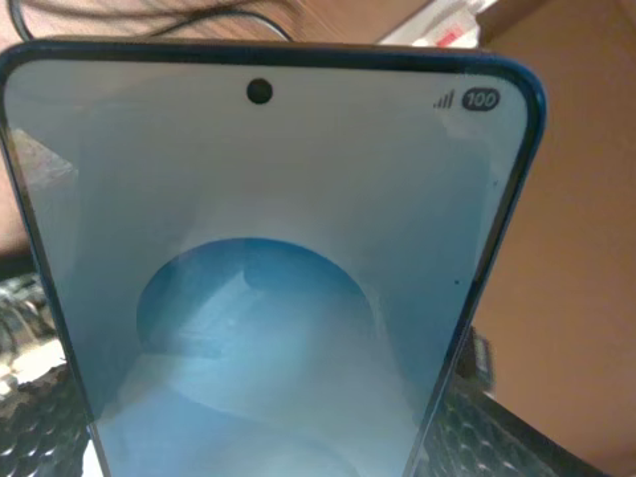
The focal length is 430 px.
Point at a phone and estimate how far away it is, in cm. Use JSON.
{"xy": [268, 186], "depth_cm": 6.4}
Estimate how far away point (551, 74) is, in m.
0.727
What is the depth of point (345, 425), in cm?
9.0
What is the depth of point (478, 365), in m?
0.291
